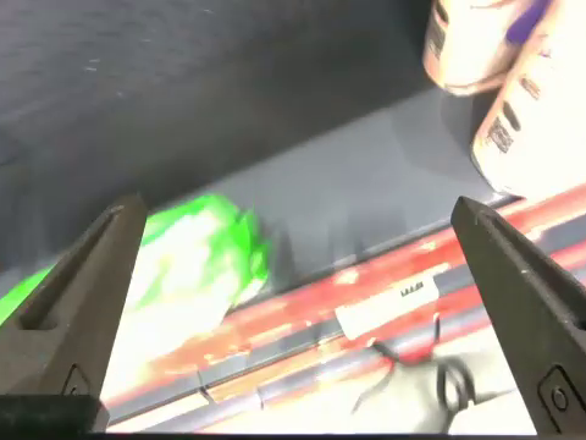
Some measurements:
(1) between point <260, 270> and point <217, 97> which is further from camera
Tell me briefly.
Solution: It's point <217, 97>.
(2) Tell me how far it is between point <353, 157> and point <214, 253>. Tell me briefly.
Solution: I get 0.193 m.
(3) Quick one: depth of point <263, 87>? Tell me briefly.
Solution: About 0.466 m.
